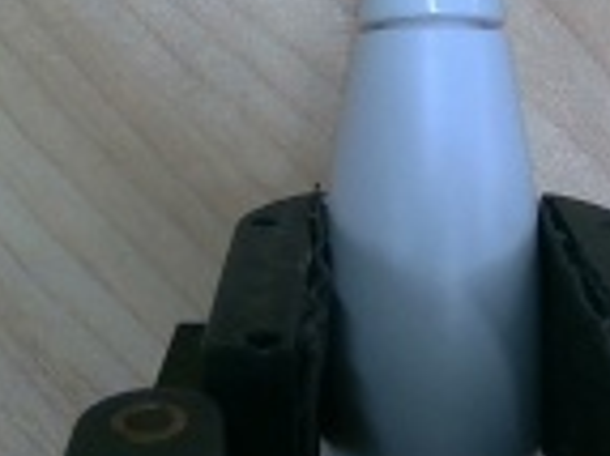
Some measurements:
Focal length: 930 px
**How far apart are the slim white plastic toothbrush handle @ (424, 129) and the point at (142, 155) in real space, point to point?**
40 millimetres.

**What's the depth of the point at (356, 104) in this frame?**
90 millimetres.

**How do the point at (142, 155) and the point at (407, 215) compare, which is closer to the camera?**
The point at (407, 215).

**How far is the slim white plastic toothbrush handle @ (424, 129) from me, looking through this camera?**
86 millimetres.

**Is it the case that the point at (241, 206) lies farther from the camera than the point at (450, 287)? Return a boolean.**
True

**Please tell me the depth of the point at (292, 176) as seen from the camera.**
108 millimetres.

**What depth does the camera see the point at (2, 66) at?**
111 millimetres.

